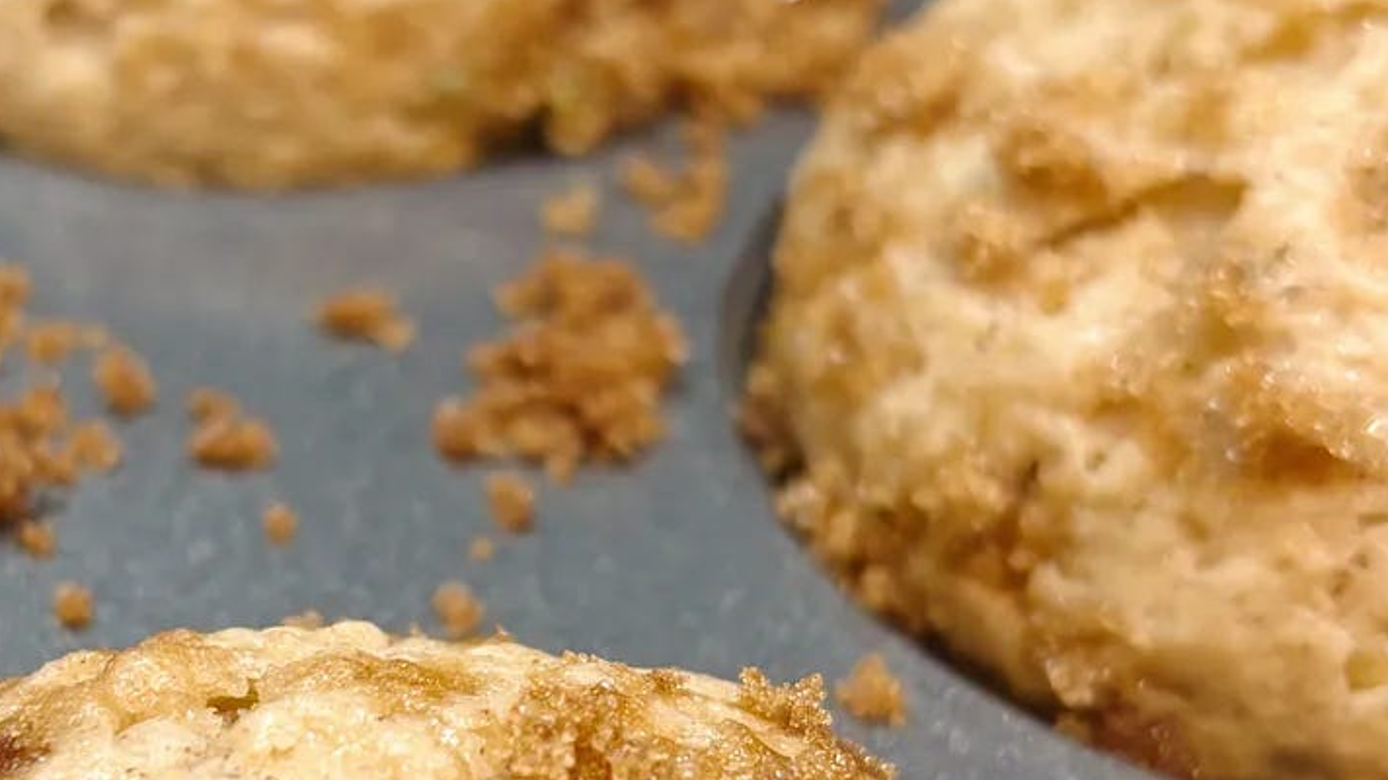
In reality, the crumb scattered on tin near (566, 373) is 1.3 centimeters wide.
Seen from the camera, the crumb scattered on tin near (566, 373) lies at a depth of 26.4 centimeters.
